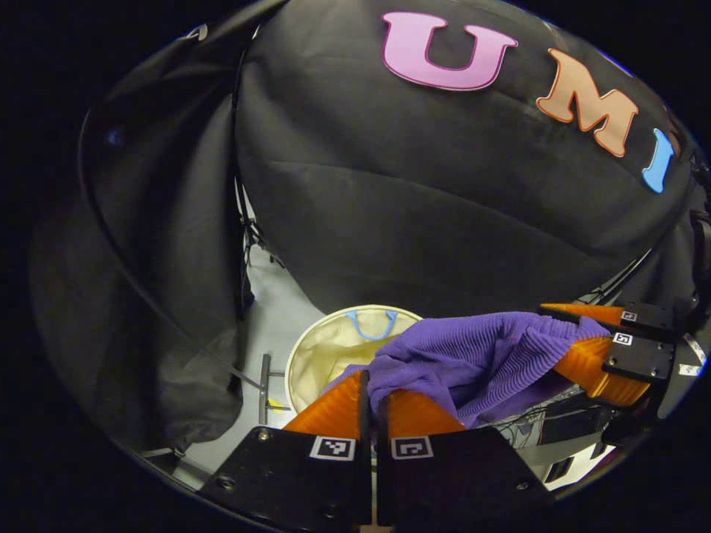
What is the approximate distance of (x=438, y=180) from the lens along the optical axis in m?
0.470

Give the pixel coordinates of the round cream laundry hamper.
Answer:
[327, 348]

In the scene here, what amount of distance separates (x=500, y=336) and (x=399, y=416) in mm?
83

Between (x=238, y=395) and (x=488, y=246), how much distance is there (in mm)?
951

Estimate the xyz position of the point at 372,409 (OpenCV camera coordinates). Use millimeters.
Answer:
(7, 82, 100)

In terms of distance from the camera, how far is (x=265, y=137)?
47.7cm

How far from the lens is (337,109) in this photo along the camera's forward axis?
40.7 cm

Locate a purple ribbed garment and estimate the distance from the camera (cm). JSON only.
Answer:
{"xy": [472, 355], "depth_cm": 13.1}

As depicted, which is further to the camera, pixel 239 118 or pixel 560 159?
pixel 239 118

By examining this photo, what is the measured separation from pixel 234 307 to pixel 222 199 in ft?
1.272

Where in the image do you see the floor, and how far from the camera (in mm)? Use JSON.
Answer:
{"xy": [276, 315], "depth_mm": 891}

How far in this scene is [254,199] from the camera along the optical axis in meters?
0.623

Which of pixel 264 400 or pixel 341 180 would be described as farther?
pixel 264 400

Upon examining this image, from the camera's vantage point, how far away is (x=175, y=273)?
1.447ft

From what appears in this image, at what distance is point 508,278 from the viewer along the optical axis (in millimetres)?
579

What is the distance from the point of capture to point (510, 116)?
1.031 feet

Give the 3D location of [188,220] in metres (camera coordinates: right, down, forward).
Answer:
(-0.394, -0.122, 0.445)

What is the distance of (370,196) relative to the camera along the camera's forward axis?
0.535 metres

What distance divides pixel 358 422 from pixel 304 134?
0.579 m

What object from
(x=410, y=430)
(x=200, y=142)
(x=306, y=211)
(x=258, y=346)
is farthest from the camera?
(x=258, y=346)
